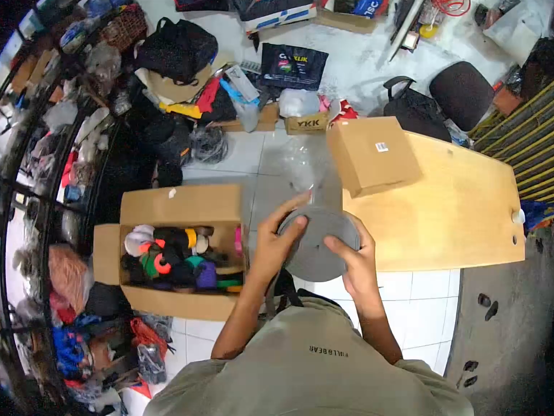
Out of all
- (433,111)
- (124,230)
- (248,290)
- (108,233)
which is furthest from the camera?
(433,111)

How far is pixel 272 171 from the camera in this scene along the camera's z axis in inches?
64.29

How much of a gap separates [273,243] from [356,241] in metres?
0.135

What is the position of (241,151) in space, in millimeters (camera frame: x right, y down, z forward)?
(-276, -435, 1671)

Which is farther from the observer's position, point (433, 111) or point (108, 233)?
point (433, 111)

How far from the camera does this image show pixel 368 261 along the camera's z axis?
33.7 centimetres

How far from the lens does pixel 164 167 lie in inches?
60.69

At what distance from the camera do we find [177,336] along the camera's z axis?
4.514 feet

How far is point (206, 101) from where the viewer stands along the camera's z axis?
1.268 metres

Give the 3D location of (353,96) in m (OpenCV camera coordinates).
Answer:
(0.590, -0.908, 1.557)

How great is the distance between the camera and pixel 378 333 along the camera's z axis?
324 millimetres

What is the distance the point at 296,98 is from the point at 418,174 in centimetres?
106.2

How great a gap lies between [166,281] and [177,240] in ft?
0.693

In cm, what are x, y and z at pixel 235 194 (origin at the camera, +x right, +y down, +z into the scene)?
(-17.4, -5.5, 92.8)

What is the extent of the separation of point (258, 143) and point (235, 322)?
1.515 metres

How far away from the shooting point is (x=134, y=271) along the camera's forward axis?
930mm

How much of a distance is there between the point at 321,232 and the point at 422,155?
66.9 cm

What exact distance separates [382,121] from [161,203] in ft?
3.299

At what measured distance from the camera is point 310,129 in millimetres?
1608

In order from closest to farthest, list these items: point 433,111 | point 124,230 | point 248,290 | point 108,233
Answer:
point 248,290 → point 108,233 → point 124,230 → point 433,111

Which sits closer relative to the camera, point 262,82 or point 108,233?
point 108,233

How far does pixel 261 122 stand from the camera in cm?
152.1
